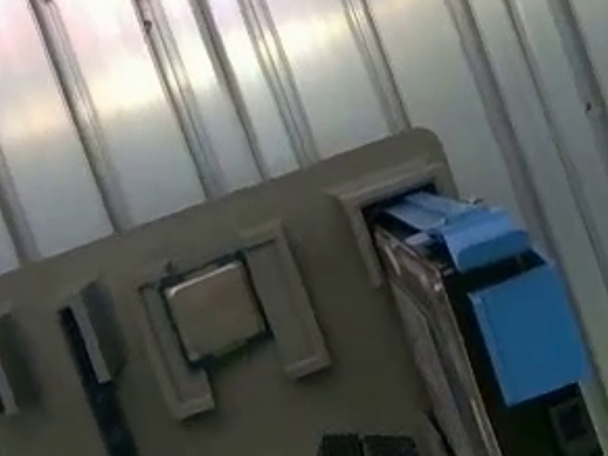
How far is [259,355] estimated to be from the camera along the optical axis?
333 millimetres

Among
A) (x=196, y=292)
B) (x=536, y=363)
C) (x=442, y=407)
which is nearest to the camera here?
(x=536, y=363)

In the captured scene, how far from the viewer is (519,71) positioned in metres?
0.34

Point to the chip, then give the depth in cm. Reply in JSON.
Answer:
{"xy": [215, 311], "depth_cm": 32.3}

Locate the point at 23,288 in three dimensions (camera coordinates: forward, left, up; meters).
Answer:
(0.330, 0.111, -0.023)

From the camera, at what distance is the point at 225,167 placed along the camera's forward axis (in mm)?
335

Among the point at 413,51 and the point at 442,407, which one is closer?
the point at 442,407

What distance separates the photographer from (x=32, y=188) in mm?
334

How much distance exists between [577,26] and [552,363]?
0.20 m

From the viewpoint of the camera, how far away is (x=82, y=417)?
0.33 metres

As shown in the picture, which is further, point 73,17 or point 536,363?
point 73,17

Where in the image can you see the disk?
(438, 342)

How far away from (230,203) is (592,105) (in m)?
0.16

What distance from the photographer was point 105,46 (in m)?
0.33

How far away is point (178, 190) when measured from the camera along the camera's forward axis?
0.34 m

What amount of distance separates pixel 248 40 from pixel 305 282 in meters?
0.10

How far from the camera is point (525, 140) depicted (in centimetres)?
33.9

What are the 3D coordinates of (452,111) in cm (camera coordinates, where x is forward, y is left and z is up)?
(33.6, -6.1, 4.8)

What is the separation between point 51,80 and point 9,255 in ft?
0.24
